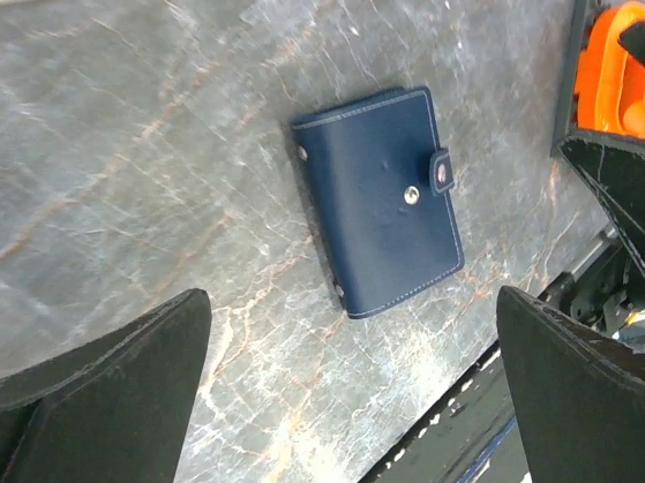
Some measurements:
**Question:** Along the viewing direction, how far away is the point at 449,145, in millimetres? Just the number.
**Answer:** 298

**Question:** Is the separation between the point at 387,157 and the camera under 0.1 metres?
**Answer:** No.

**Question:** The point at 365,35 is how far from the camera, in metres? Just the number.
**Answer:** 0.255

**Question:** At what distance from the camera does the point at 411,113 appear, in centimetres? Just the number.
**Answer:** 25.0

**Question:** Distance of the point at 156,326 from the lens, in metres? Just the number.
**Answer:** 0.113

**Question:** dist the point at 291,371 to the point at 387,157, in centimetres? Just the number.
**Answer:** 11.8

